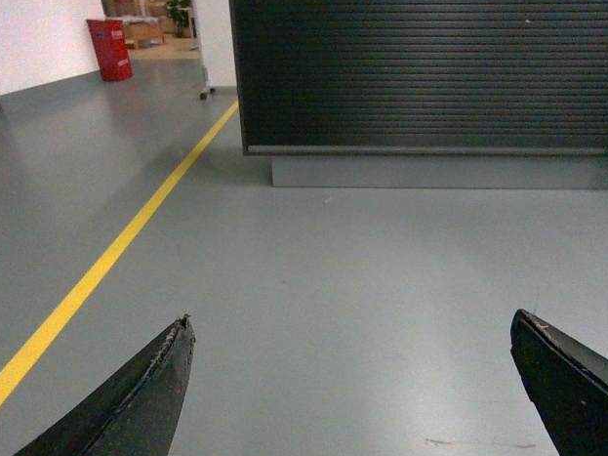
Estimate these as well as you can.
<question>How far does the point at (388,142) lie from the point of view of this shot?</question>
<answer>Roughly 1.38 m.</answer>
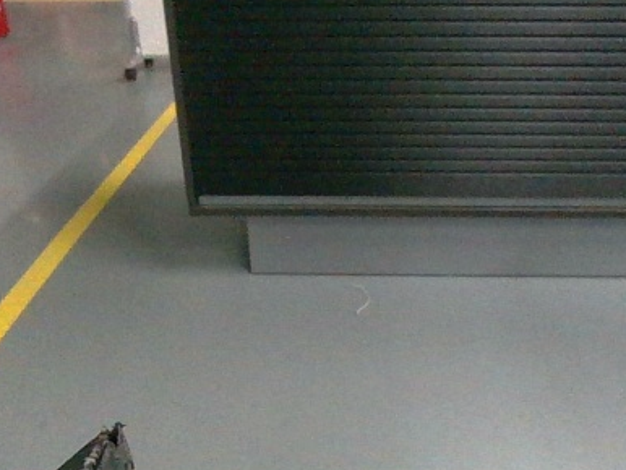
<question>How far does the checkout at (497,49) lie from the point of view of this shot?</question>
<answer>Roughly 1.06 m.</answer>
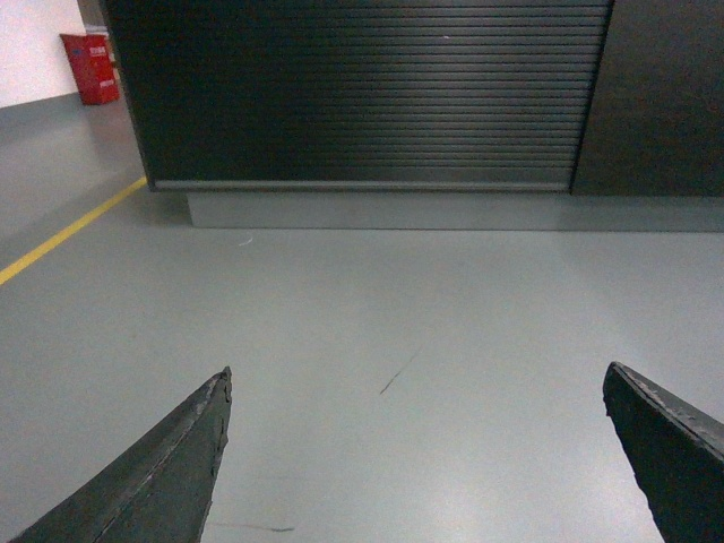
<question>How far does the point at (129,501) lie from the point of view of this shot?</question>
<answer>Roughly 0.07 m.</answer>
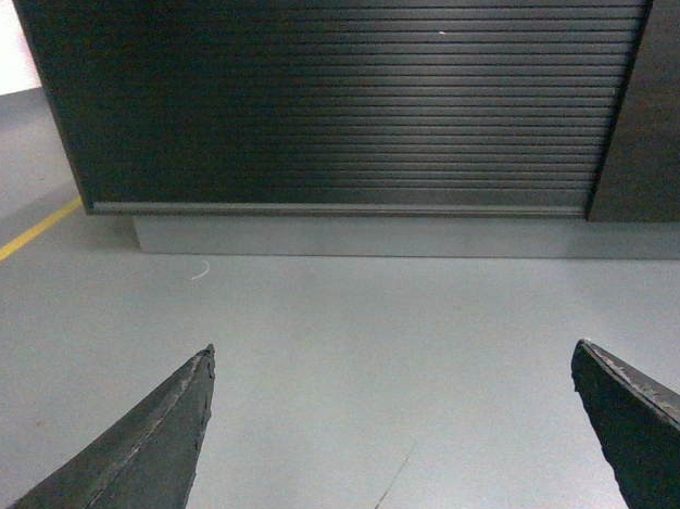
<question>How far does the checkout at (340,101) lie from the point of view of this shot?</question>
<answer>Roughly 1.01 m.</answer>
